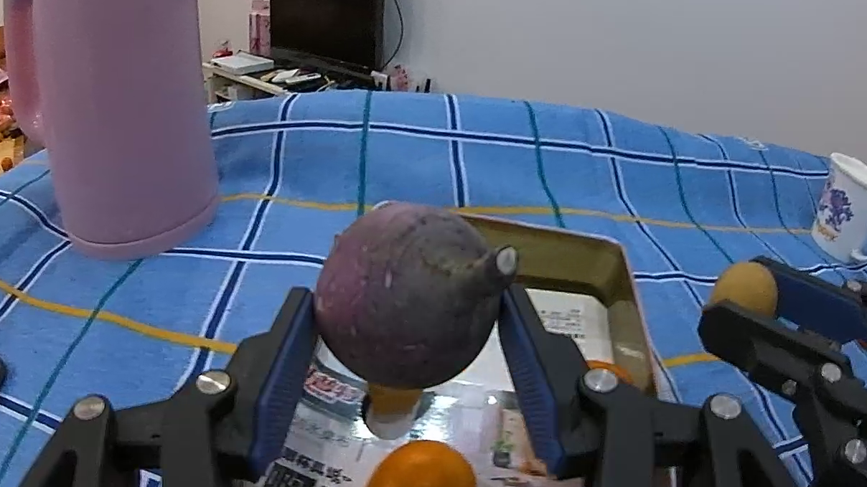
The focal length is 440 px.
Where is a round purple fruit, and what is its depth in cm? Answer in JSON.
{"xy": [413, 293], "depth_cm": 9.6}
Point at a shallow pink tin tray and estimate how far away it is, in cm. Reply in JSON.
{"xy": [621, 272], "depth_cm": 22.2}
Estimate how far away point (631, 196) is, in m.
0.37
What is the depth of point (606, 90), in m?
1.32
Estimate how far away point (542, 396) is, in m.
0.08
